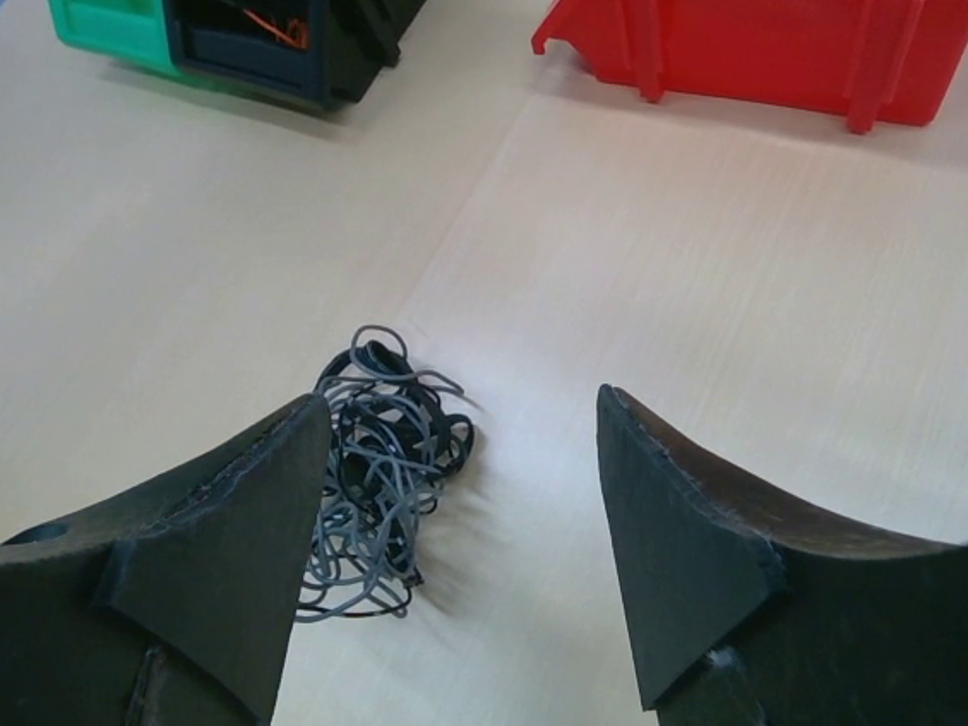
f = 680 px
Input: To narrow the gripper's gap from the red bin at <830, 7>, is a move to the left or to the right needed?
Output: right
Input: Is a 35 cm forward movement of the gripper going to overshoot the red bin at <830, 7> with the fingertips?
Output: yep
